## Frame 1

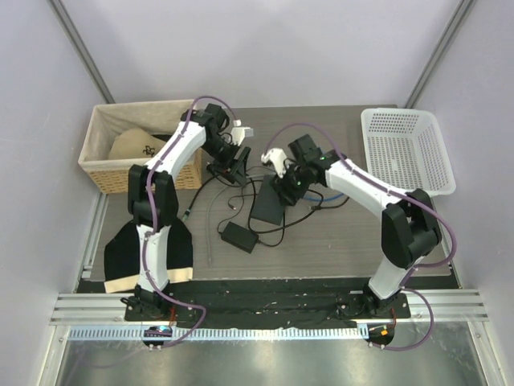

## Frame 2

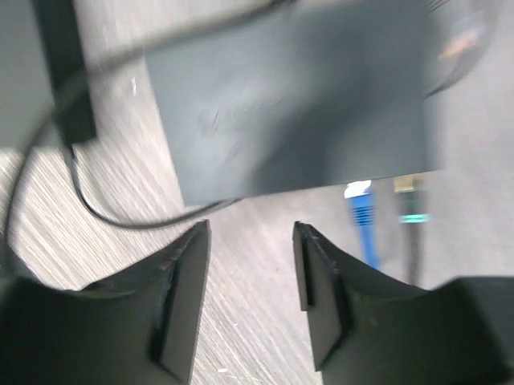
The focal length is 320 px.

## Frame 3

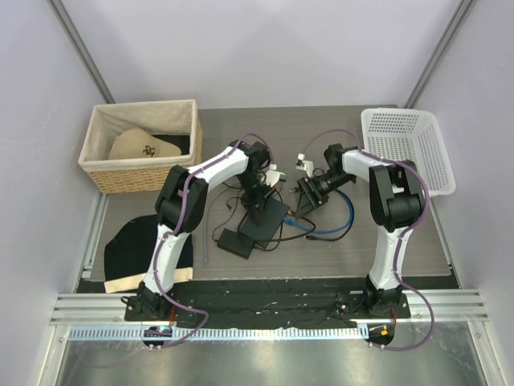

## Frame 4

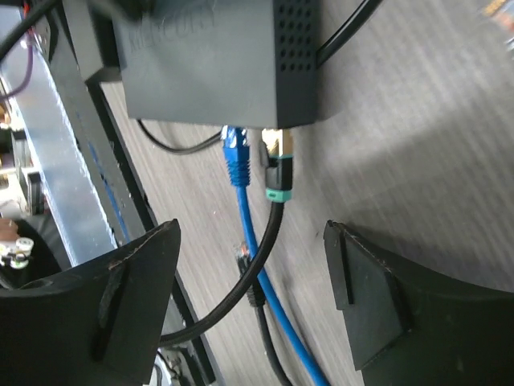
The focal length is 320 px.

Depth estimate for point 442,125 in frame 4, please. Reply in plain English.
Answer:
Approximately 10.9 centimeters.
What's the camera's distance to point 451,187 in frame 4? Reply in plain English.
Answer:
Roughly 11.2 centimeters.
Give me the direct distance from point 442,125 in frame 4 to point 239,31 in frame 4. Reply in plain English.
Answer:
About 8.6 centimeters, straight-line.
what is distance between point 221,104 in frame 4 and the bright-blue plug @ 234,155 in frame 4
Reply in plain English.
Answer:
Just about 2.8 centimeters.
